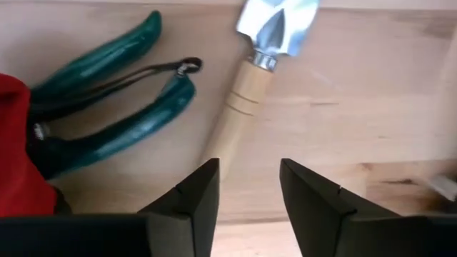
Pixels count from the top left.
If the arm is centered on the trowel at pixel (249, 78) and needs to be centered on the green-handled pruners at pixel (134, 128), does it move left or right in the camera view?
left

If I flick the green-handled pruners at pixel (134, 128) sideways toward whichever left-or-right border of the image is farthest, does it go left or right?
right

